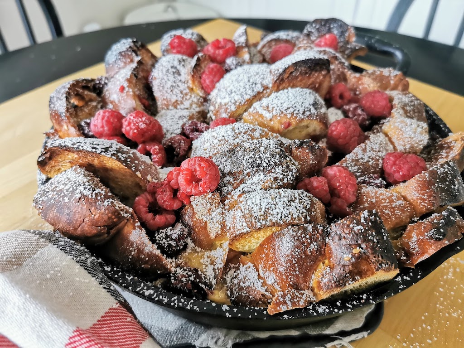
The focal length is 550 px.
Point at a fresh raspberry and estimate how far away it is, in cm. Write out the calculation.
Position in the image: (402, 166)
Endpoints: (383, 169), (425, 163)
Size in the image = sqrt((425 - 383)^2 + (169 - 163)^2) = 42 px
Physical size: about 2.3 cm
Distance = focal length * physical size / size in the image = 550 * 2.3 / 42 = 30.1 cm
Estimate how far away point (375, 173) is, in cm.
30.5
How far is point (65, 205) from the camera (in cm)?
26.5
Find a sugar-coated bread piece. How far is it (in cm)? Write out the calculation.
Position in the image: (101, 163)
Endpoints: (43, 149), (158, 178)
Size in the image = sqrt((158 - 43)^2 + (178 - 149)^2) = 119 px
Physical size: about 6.0 cm
Distance = focal length * physical size / size in the image = 550 * 6.0 / 119 = 27.7 cm
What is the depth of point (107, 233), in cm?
26.6
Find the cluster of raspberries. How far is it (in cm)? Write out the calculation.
Position in the image: (175, 192)
Endpoints: (139, 219), (214, 163)
Size in the image = sqrt((214 - 139)^2 + (219 - 163)^2) = 94 px
Physical size: about 4.6 cm
Distance = focal length * physical size / size in the image = 550 * 4.6 / 94 = 26.9 cm
